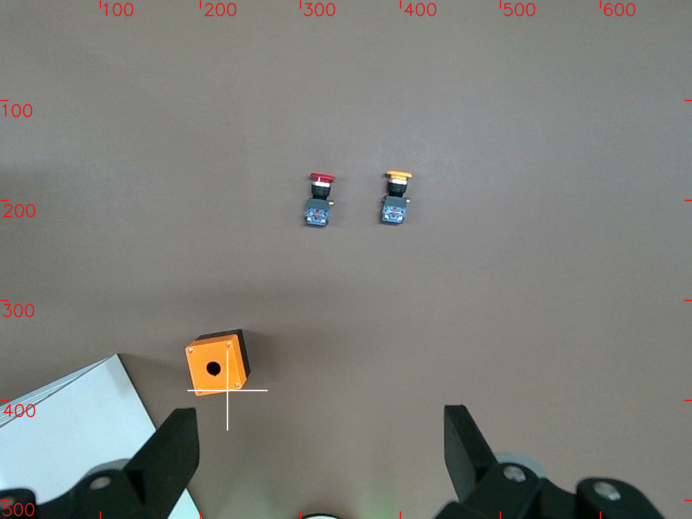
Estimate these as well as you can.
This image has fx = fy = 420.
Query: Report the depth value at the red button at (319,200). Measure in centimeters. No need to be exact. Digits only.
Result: 63
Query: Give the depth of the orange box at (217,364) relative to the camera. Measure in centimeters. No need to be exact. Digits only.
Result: 63
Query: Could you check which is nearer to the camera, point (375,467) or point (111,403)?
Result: point (111,403)
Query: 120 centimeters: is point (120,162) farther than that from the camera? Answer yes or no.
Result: No
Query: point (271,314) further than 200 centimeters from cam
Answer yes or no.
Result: No
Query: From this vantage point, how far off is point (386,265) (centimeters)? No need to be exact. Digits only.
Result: 67
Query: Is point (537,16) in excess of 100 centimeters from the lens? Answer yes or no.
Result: No
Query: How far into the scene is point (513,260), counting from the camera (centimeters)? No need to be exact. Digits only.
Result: 67
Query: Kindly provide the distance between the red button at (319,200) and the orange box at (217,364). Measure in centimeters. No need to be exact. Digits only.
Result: 29
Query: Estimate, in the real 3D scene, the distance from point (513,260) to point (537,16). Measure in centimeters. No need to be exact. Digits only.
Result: 37
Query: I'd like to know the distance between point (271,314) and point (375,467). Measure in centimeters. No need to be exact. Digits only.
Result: 32
